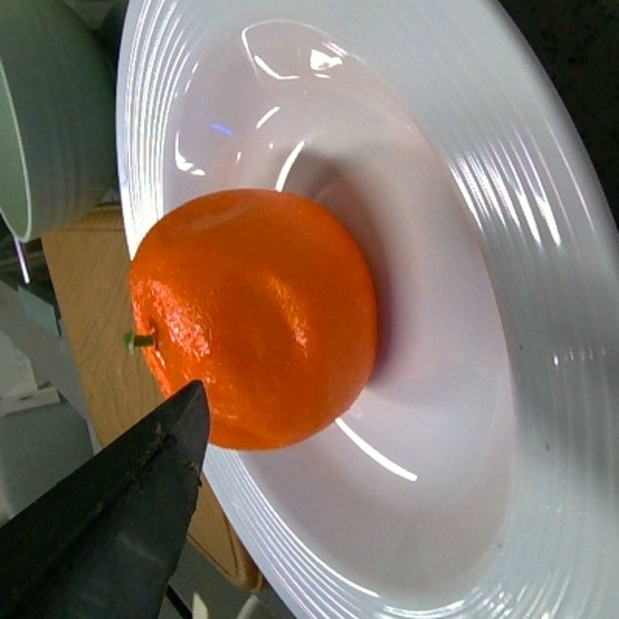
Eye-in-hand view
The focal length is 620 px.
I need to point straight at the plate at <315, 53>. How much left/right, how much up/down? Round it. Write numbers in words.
Left three centimetres, then up four centimetres.
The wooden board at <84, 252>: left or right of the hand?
Left.
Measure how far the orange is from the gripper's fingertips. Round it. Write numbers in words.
Seven centimetres.
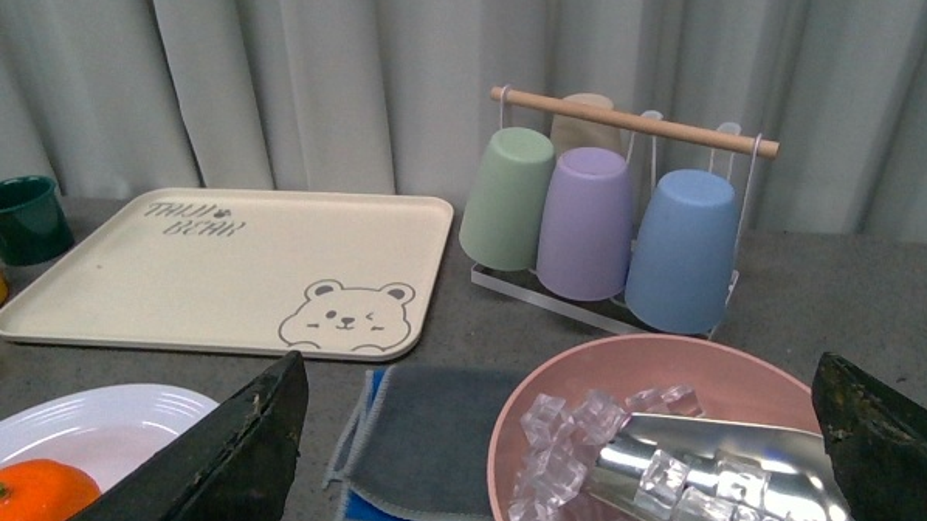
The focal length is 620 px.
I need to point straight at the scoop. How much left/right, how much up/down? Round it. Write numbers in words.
Right fourteen centimetres, then down eighteen centimetres.
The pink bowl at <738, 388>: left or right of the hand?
Right.
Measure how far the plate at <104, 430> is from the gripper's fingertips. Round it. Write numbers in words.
Forty-four centimetres.
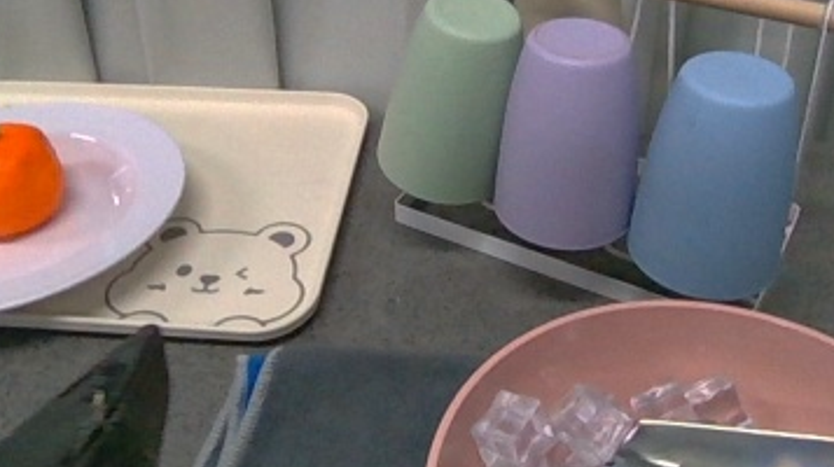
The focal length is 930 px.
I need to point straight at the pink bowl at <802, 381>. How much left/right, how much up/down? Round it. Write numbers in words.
Right fourteen centimetres, then down twenty centimetres.
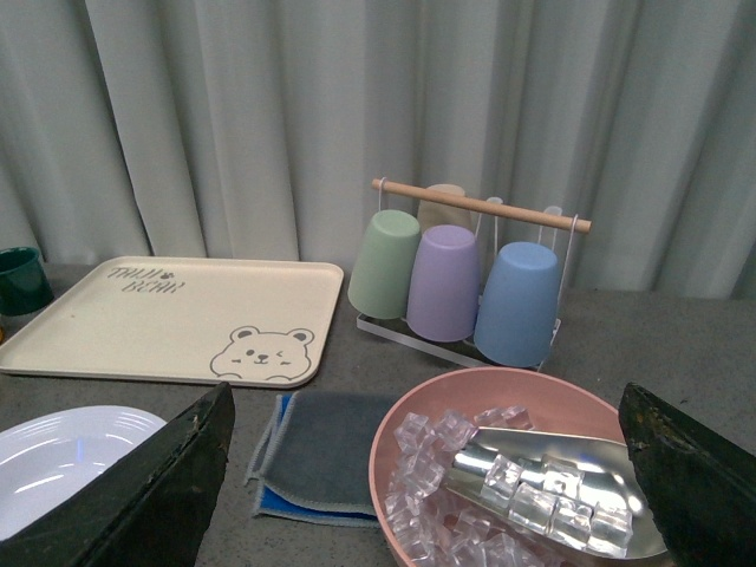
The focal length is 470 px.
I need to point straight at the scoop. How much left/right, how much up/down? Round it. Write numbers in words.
Right fourteen centimetres, then down nineteen centimetres.
